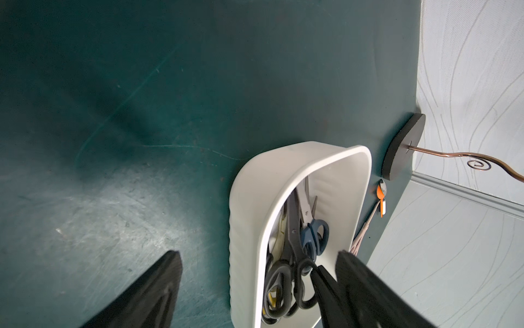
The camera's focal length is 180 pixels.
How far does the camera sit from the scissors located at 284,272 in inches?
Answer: 8.2
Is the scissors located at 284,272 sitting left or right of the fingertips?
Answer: right
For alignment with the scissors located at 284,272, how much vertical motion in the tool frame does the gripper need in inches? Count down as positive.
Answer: 4.5
